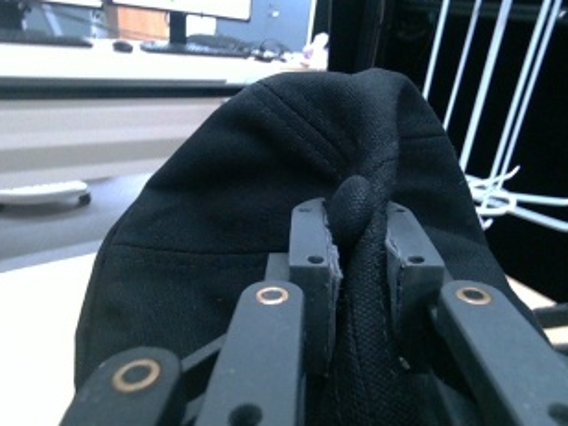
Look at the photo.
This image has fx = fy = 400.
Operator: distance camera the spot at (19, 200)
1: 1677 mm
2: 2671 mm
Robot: 1
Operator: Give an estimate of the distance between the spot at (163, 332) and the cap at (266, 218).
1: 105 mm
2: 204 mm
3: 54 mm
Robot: 3
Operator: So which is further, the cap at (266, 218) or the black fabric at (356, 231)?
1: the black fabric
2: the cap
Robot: 2
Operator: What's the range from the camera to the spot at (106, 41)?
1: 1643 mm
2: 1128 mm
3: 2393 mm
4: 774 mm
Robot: 1
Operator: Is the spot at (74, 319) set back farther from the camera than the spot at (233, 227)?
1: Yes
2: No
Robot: 1
